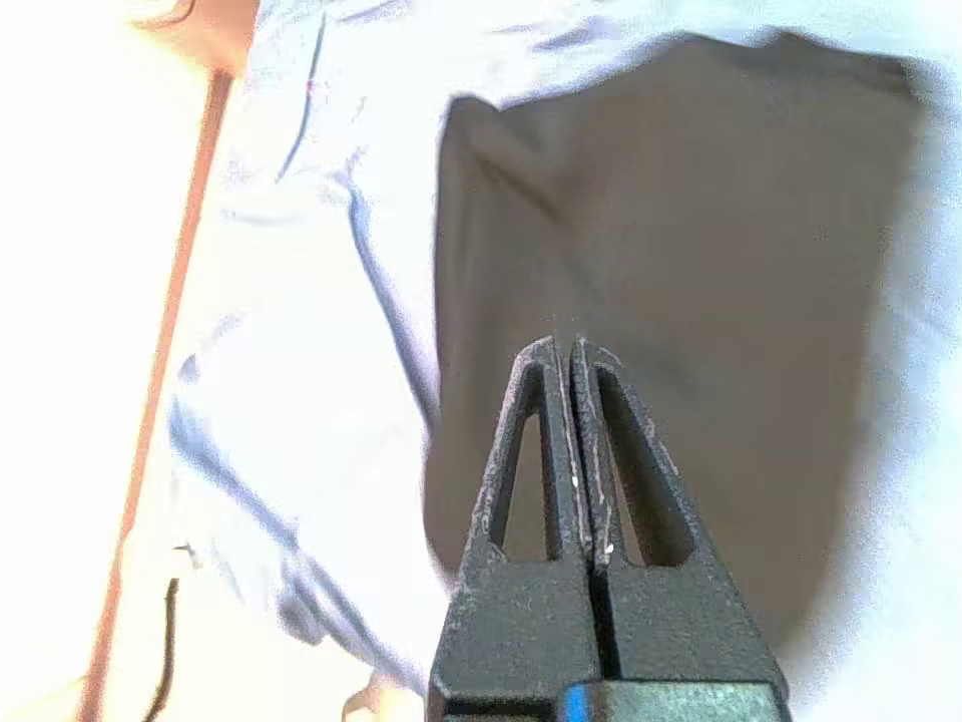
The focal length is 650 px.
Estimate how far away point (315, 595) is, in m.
0.527
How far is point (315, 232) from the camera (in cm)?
50.8
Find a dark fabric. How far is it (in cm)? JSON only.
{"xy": [665, 202], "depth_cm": 38.7}
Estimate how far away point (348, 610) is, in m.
0.521
